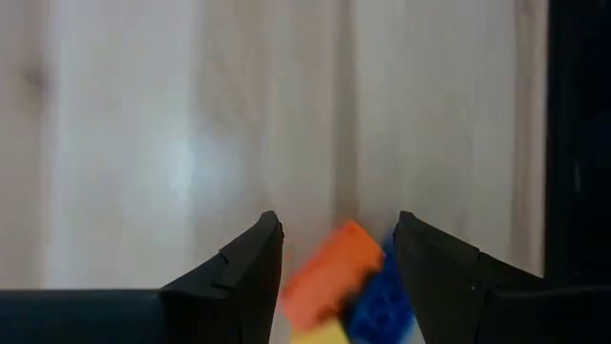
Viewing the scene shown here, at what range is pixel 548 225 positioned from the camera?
202 millimetres

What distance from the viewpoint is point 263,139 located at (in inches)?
7.64

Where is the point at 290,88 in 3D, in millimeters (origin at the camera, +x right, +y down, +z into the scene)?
(-11, -54, 195)

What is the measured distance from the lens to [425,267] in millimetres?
81

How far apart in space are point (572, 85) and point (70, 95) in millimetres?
322

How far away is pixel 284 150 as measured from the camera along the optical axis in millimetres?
195

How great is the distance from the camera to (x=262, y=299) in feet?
0.250

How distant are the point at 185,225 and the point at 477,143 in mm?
194

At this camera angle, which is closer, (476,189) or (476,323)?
(476,323)

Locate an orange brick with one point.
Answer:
[333, 272]

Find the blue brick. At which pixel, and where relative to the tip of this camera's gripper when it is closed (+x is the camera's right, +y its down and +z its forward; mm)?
(393, 288), offset (38, 45, 64)

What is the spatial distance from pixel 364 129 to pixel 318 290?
10.1 centimetres

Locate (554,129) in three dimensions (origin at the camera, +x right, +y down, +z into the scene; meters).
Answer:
(0.163, -0.030, 0.202)

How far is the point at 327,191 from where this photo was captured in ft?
0.643

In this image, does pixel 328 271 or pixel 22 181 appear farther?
pixel 22 181

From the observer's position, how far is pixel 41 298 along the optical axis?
35mm

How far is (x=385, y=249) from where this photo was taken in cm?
19.2

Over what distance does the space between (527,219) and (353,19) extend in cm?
17.3
